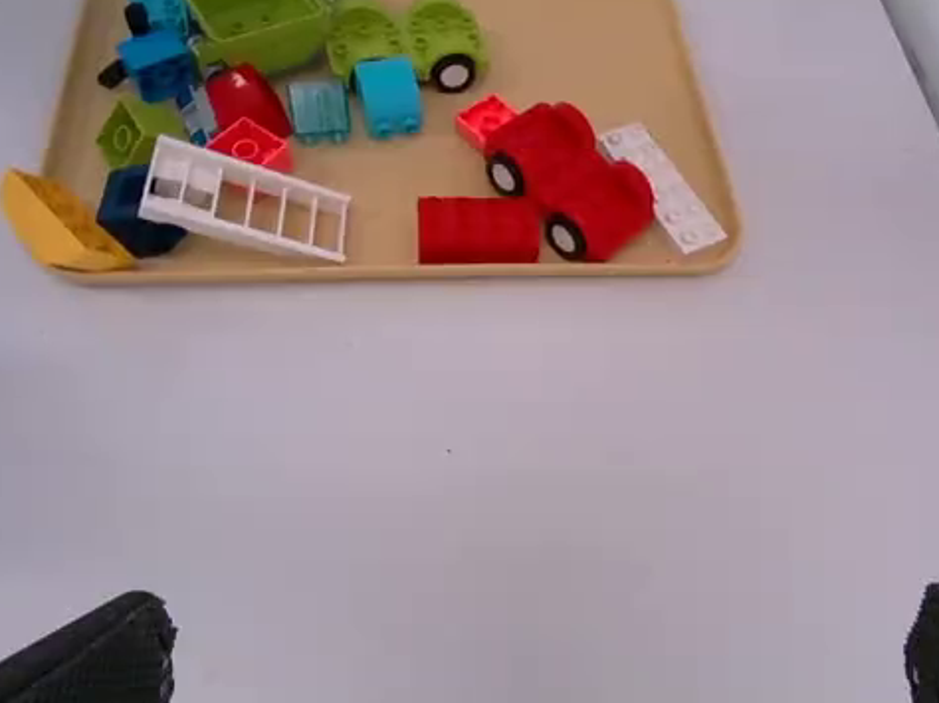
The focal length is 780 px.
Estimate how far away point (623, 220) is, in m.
0.423
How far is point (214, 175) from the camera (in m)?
0.378
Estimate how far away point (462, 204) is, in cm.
41.3
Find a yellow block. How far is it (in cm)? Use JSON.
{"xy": [66, 224], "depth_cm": 35.5}
